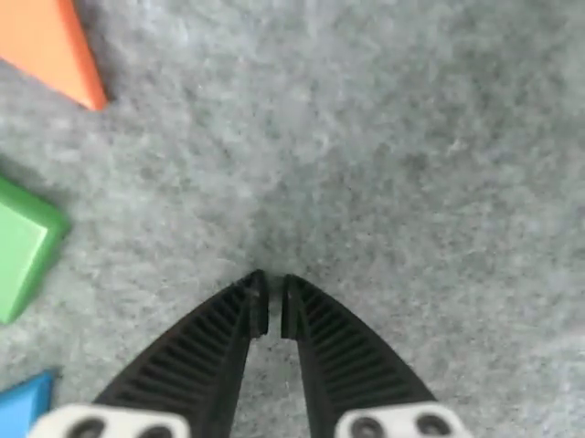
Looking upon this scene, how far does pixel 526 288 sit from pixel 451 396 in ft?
0.140

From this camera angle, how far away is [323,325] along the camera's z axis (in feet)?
0.334

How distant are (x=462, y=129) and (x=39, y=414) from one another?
15.1 cm

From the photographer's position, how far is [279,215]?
0.113 meters

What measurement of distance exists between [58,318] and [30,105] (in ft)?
0.200

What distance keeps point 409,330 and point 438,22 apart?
0.280 ft

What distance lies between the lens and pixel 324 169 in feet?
0.356

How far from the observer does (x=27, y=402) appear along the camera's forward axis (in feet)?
0.405

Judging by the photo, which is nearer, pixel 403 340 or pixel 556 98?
pixel 556 98

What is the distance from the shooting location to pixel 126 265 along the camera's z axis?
0.384 feet

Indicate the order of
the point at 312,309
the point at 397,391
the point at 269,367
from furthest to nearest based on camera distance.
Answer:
the point at 269,367 > the point at 312,309 > the point at 397,391

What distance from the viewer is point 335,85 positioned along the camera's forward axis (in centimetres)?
10.2

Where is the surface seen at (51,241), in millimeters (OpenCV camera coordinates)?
(-64, 6, 106)

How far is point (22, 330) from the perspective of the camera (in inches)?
4.87

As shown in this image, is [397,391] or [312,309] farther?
[312,309]

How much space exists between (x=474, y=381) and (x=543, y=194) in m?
0.063

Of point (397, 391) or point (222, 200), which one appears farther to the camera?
point (222, 200)

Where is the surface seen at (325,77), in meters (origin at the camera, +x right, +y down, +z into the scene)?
(0.006, -0.035, 0.101)

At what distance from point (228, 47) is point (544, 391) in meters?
0.140

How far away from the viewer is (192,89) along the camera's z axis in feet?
0.335

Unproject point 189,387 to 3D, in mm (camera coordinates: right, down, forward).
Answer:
(-22, 34, 83)

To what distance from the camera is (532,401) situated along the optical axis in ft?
0.440

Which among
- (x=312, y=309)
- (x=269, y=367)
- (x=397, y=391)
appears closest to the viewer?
(x=397, y=391)
